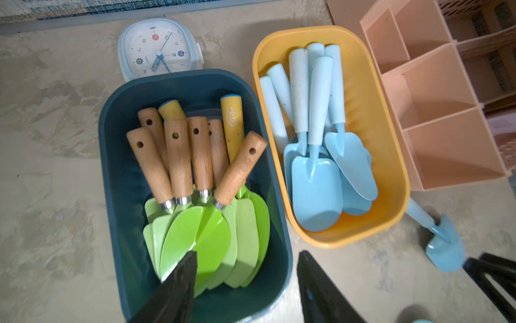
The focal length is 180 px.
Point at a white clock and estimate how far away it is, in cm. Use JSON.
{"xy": [159, 47], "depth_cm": 22.2}
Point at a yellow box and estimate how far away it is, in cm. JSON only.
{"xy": [388, 156], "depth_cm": 23.7}
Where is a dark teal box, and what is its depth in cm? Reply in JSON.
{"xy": [111, 156], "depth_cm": 17.5}
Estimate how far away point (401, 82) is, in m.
0.283
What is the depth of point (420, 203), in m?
0.291
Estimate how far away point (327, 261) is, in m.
0.255
